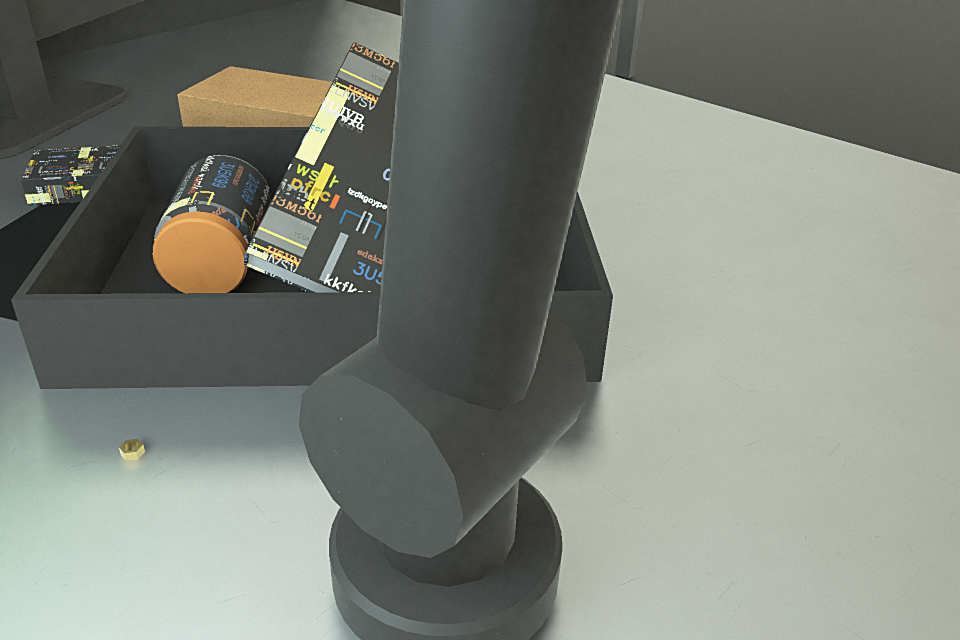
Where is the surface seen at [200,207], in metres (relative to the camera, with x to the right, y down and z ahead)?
(-0.217, -0.087, 0.676)

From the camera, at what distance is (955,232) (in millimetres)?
850

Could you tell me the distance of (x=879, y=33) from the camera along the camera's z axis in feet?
12.007

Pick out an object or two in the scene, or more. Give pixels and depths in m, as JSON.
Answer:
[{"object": "nut", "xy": [132, 449], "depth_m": 0.566}]

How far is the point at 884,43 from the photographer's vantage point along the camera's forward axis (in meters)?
3.541

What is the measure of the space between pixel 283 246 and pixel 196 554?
0.236 metres

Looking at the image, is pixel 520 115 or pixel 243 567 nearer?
pixel 520 115

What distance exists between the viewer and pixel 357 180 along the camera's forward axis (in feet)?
2.214

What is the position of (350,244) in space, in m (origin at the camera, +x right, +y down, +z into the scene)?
(-0.097, -0.057, 0.654)

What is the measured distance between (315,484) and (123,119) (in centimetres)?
67.0

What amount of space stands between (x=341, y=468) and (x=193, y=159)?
52.7 cm

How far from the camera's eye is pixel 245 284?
2.390ft

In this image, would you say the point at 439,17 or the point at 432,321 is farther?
the point at 432,321

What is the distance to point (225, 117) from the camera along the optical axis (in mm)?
914

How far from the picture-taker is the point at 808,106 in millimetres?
2908

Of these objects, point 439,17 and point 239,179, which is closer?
point 439,17

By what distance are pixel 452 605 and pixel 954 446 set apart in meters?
0.377

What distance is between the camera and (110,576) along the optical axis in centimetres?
48.2
